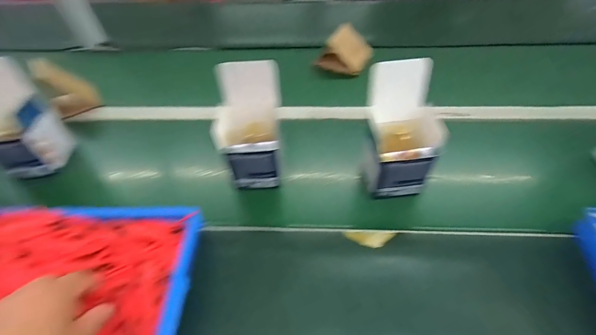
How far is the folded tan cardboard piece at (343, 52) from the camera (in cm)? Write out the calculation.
Edge pixels: (350, 23), (324, 70)
Actual size ≈ 12.5 cm
Apparent size = sqrt((350 - 324)^2 + (70 - 23)^2) = 54 px
Focal length ≈ 290 px
Distance from the camera = focal length * actual size / apparent size = 290 * 12.5 / 54 = 67.1 cm
